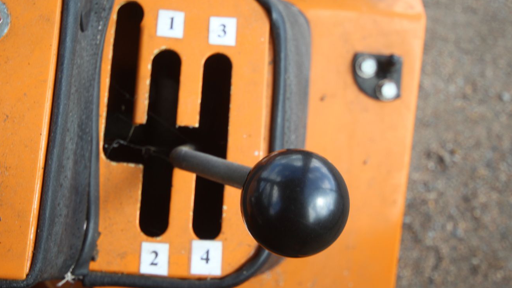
Going straight from the surface at <363, 101> to the metal bracket at <378, 75> covers 2.0 centimetres.
Looking at the black switch lever at <281, 196> and the metal bracket at <378, 75>, what sits nearer the lens is the black switch lever.
The distance between the lens and the surface at <308, 268> is 45.3 centimetres.
Seen from the camera, the surface at <52, 48> lies at a depth of 32.9 centimetres.
The surface at <363, 101> has a depth from the camera of 46.5 centimetres.
The distance between the camera and the surface at <324, 45> comes out to 46.9 centimetres.
